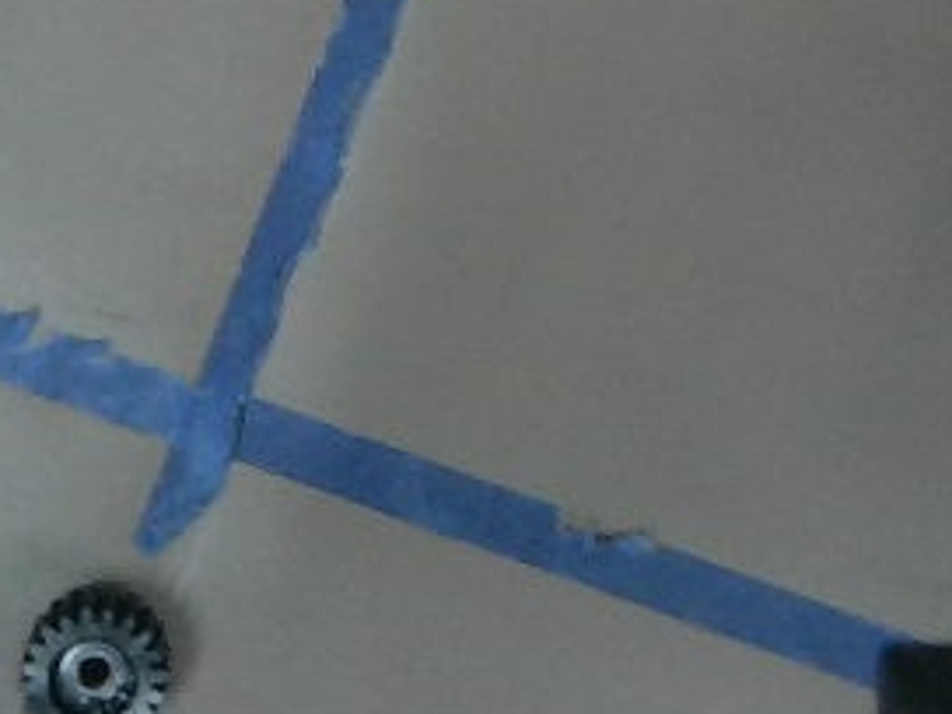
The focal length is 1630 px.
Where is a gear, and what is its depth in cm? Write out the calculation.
Location: (99, 656)
Edge pixels: (22, 665), (169, 665)
Apparent span = 169 - 22 = 147 px
True span ≈ 2.2 cm
Distance from the camera = focal length · true span / apparent span = 1630 · 2.2 / 147 = 24.4 cm
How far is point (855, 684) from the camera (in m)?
0.254
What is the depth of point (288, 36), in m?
0.246
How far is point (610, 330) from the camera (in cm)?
25.0
